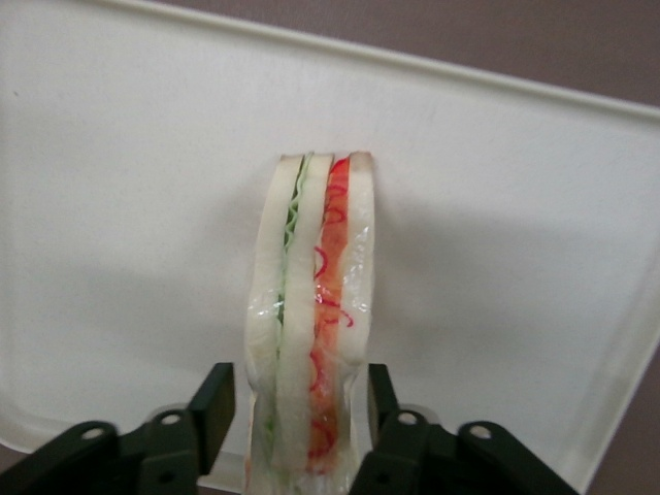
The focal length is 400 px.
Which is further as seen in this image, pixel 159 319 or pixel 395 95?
pixel 159 319

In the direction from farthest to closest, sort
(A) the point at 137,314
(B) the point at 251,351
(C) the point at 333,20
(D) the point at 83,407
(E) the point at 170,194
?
(D) the point at 83,407 → (A) the point at 137,314 → (E) the point at 170,194 → (C) the point at 333,20 → (B) the point at 251,351

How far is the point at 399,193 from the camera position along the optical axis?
0.206 meters

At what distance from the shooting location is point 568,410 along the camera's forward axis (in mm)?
237

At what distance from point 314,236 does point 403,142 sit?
72 millimetres

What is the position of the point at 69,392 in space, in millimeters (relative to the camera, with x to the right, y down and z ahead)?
(-166, 88, 250)

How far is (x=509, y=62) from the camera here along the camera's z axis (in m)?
0.187

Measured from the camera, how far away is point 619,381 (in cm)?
23.1

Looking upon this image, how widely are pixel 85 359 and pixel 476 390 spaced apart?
23.8cm

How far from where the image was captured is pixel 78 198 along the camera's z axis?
0.704 feet

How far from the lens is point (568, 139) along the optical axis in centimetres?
19.5

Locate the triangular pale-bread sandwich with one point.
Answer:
(315, 319)

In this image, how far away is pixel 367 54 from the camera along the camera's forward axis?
188 mm

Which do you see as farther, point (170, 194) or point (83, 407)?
point (83, 407)

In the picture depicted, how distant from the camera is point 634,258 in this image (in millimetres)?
210

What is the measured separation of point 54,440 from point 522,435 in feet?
0.799

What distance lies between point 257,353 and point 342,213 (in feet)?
0.222

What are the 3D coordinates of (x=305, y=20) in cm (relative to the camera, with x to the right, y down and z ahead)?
(-1.3, -10.9, 18.6)
